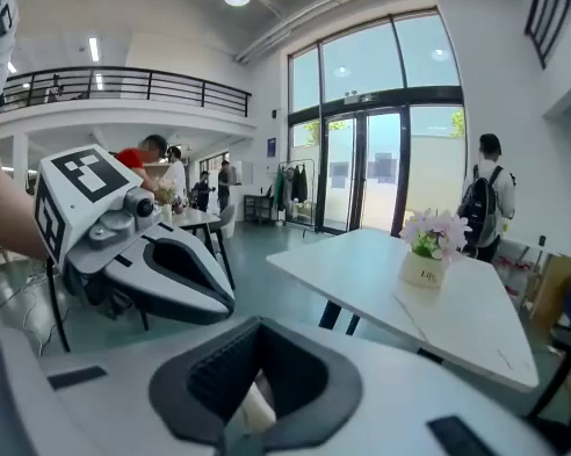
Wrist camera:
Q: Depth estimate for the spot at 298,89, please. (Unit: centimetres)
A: 342 centimeters.
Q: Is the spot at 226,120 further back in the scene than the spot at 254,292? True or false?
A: True.
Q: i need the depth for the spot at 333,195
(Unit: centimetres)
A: 355 centimeters.
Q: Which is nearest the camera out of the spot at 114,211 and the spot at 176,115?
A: The spot at 114,211.
